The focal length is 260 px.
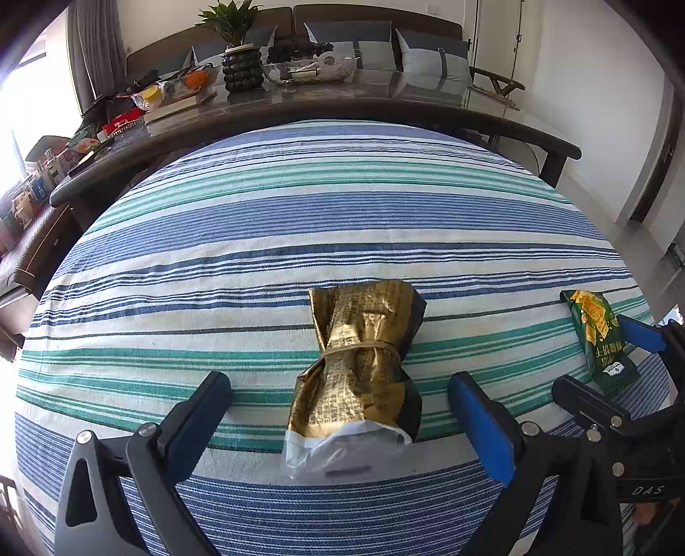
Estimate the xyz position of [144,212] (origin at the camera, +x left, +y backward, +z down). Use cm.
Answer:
(19.7, -20.4, -8.4)

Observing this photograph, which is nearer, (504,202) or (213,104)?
(504,202)

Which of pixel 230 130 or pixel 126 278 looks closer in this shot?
pixel 126 278

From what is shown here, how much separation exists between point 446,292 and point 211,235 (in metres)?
0.165

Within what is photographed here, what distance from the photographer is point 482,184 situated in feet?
0.747

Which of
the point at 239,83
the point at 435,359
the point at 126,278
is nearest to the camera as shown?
the point at 435,359

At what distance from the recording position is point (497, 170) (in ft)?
0.839

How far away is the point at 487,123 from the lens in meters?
0.360

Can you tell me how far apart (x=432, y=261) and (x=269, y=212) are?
0.123 meters

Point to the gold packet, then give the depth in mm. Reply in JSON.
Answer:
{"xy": [364, 364], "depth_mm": 91}

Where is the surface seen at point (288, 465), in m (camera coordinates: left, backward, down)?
(0.016, -0.074, 0.057)

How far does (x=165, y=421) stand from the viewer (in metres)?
0.067

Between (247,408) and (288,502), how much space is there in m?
0.046

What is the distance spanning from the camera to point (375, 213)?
18.7 cm

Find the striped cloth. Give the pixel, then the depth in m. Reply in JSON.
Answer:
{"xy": [343, 223], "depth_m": 0.180}

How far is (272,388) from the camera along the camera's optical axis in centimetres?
11.1

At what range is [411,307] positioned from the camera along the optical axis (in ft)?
0.361

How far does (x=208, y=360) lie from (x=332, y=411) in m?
0.074

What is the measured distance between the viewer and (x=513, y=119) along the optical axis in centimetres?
37.5
